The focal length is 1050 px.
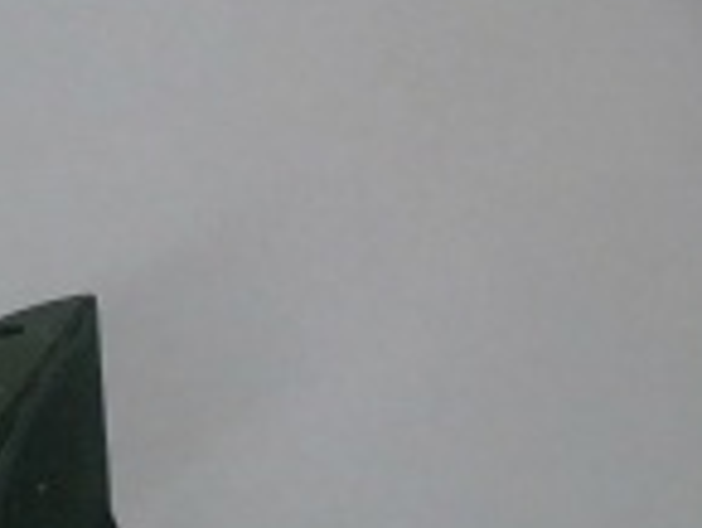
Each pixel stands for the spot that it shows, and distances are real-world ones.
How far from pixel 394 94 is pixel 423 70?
0.043 ft

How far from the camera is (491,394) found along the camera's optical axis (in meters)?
0.206

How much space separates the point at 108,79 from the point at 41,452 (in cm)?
12.9

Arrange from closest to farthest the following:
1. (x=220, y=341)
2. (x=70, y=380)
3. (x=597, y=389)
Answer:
(x=70, y=380)
(x=220, y=341)
(x=597, y=389)

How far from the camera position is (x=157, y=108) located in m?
0.202

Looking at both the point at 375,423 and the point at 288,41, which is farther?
the point at 288,41

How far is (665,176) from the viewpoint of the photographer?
0.878ft

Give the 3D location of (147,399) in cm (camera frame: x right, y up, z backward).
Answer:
(-3.3, -2.2, -17.1)

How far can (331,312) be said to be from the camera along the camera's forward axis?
19.8 centimetres

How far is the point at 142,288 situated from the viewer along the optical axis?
18.1 centimetres

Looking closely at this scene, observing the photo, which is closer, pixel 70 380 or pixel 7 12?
pixel 70 380

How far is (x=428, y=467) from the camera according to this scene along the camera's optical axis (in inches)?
7.48

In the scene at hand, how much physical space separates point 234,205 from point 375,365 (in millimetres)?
40

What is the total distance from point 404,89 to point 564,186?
4.4cm

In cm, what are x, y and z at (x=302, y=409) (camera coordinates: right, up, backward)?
(-0.9, -2.6, -18.4)

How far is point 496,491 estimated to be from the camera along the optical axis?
0.194 metres

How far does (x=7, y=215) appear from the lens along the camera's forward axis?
176mm

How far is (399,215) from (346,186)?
1.3cm

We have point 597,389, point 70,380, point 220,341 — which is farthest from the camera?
point 597,389

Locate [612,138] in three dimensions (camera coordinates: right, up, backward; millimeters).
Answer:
(64, 31, -266)

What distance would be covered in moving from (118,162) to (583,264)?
0.106 meters

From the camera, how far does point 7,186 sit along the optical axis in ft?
0.584

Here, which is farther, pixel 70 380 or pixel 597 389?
pixel 597 389
